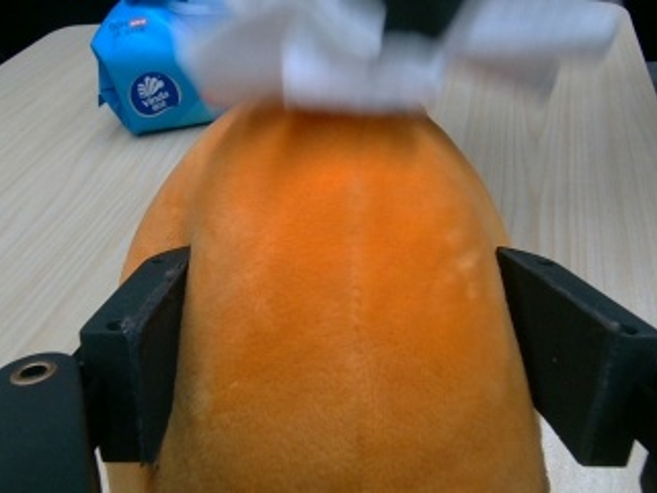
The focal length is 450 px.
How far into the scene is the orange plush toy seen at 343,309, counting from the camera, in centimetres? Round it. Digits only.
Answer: 7
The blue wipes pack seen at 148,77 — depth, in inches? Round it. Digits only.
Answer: 11
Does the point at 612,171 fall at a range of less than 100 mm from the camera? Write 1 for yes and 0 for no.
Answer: 0
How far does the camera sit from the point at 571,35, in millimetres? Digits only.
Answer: 87
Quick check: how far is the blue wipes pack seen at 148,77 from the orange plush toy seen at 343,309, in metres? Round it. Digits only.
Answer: 0.28
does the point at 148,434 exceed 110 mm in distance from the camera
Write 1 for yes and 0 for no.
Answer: 0
